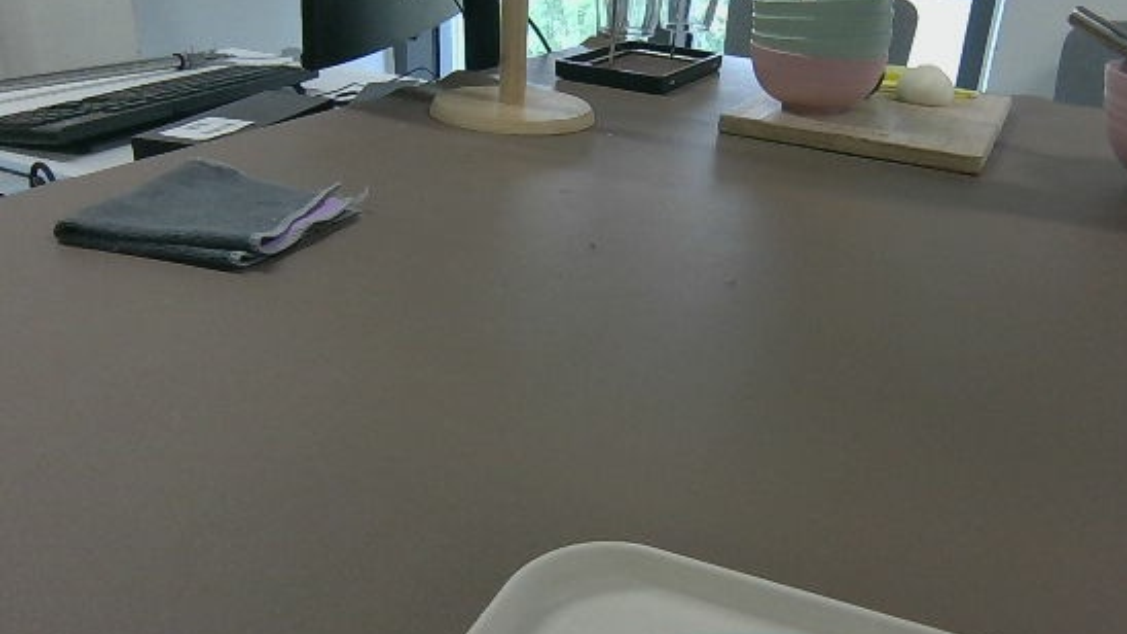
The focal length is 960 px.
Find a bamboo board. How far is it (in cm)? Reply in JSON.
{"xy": [953, 136], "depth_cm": 86.2}
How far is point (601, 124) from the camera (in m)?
0.862
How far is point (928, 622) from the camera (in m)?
0.298
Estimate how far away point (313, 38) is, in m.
0.824
